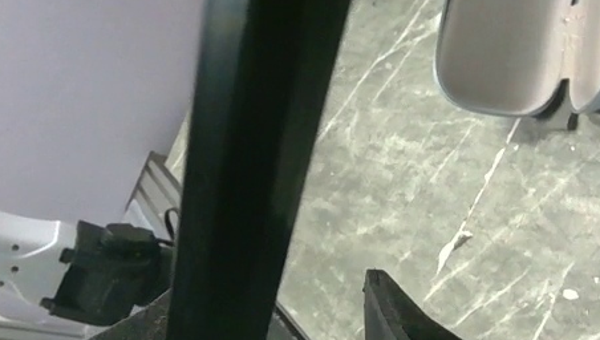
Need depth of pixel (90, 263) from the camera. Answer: ~0.482 metres
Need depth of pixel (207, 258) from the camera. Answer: ~0.075 metres
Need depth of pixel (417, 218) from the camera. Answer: ~0.395 metres
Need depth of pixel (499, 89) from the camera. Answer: ~0.342 metres
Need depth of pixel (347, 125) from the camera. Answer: ~0.493 metres
